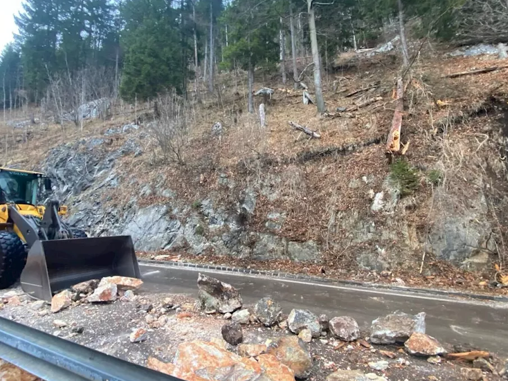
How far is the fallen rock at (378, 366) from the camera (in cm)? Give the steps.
Endpoints: (368, 366), (388, 363)
Real size ≈ 21.2 cm
Apparent size = √((388 − 368)² + (366 − 363)²) = 20 px
Focal length ≈ 330 px
Depth = focal length × real size ÷ apparent size = 330 × 21.2 ÷ 20 = 349.8 cm
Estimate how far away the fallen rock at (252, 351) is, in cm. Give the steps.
Endpoints: (237, 350), (266, 350)
Real size ≈ 30.8 cm
Apparent size = 266 − 237 = 29 px
Depth = focal length × real size ÷ apparent size = 330 × 30.8 ÷ 29 = 350.5 cm
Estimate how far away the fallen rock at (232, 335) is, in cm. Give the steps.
Endpoints: (232, 321), (232, 345)
Real size ≈ 27.6 cm
Apparent size = 345 − 321 = 24 px
Depth = focal length × real size ÷ apparent size = 330 × 27.6 ÷ 24 = 379.5 cm
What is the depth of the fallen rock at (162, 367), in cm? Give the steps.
Endpoints: (147, 361), (174, 370)
Real size ≈ 26.2 cm
Apparent size = √((174 − 147)² + (370 − 361)²) = 28 px
Depth = focal length × real size ÷ apparent size = 330 × 26.2 ÷ 28 = 308.8 cm
